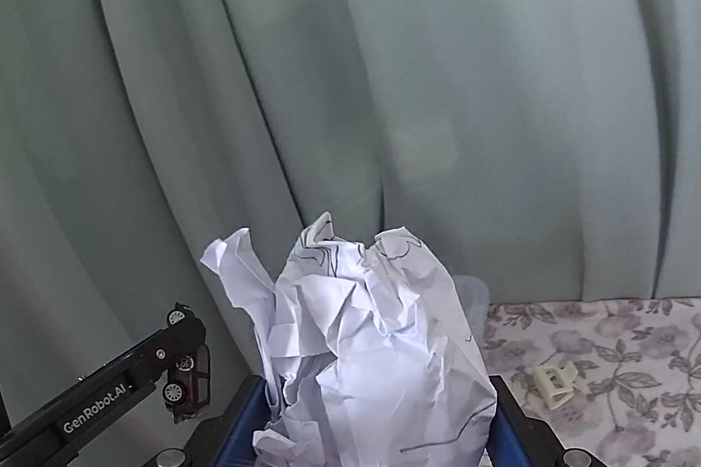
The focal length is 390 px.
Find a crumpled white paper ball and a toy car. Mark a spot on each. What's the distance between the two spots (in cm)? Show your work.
Crumpled white paper ball: pixel (374, 389), depth ≈ 9.1 cm
Toy car: pixel (187, 382), depth ≈ 19.3 cm
Difference across the image ≈ 10.5 cm
Depth difference = 19.3 - 9.1 = 10.2 cm
Total distance = √(difference across the image² + depth difference²) = √(10.5² + 10.2²) = 14.6 cm
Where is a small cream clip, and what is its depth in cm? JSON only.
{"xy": [553, 382], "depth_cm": 42.6}
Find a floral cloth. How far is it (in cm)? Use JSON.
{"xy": [649, 401], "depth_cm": 34.8}
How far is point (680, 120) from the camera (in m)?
0.291
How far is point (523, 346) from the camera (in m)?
0.507
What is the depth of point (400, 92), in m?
0.392
